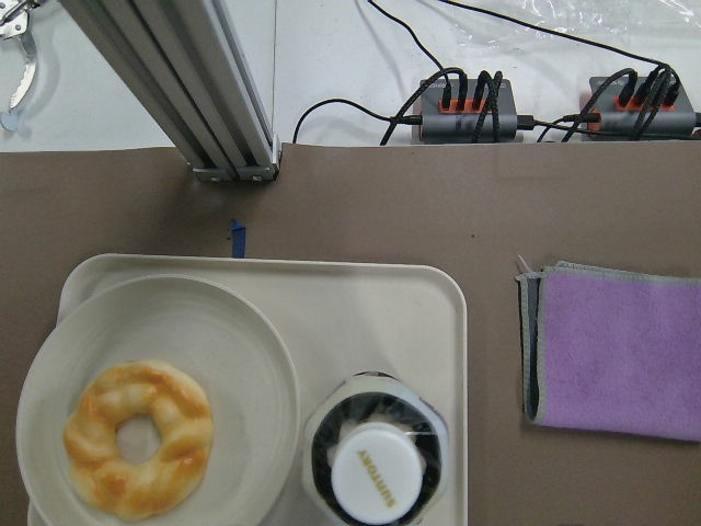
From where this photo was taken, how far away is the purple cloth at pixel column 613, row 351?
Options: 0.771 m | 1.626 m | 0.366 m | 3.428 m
0.366 m
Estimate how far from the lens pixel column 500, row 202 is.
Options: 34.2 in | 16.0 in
16.0 in
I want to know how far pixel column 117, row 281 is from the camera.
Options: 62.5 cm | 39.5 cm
39.5 cm
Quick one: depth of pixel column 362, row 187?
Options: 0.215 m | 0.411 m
0.411 m
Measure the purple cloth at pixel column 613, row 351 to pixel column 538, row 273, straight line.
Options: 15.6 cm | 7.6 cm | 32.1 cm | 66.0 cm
7.6 cm
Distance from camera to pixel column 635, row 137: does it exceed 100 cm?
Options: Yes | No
No
